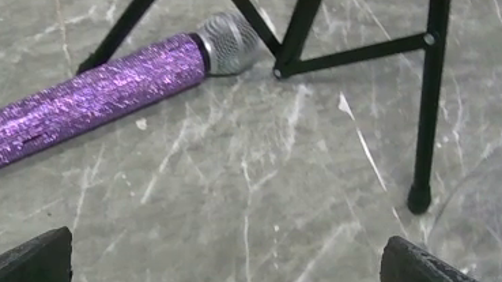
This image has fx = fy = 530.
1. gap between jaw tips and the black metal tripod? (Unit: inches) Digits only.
9.2
